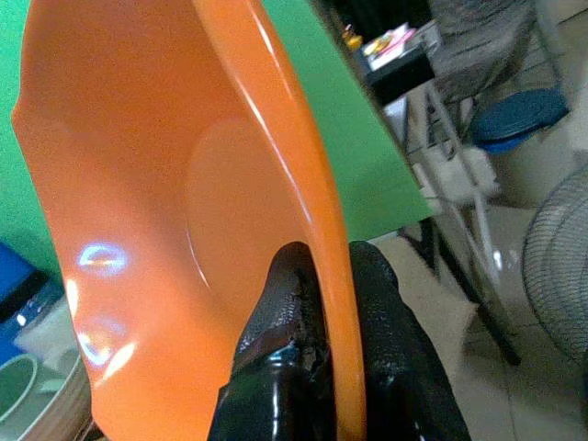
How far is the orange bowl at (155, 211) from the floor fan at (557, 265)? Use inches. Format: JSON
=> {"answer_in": 27.0}
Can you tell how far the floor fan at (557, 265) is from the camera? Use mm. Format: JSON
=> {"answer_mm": 623}
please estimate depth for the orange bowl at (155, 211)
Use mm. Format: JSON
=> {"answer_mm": 171}
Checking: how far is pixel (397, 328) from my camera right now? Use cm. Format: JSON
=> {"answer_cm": 6.3}
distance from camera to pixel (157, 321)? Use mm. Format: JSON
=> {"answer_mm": 179}
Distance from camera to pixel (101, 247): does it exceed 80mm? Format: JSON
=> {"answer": true}
